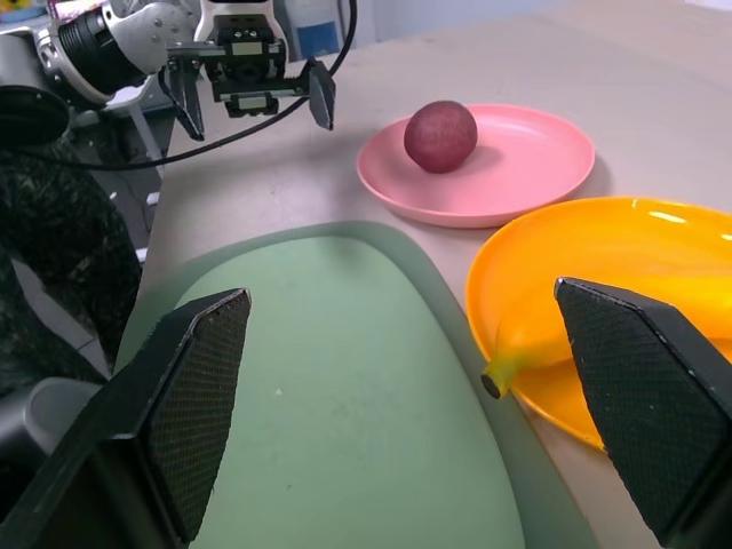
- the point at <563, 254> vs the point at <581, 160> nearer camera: point at <563, 254>
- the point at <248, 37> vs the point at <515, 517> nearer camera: point at <515, 517>
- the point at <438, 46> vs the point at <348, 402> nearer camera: point at <348, 402>
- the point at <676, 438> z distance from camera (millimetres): 64
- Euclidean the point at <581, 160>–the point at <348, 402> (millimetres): 272
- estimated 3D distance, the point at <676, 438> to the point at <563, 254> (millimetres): 246
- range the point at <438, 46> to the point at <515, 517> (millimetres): 681
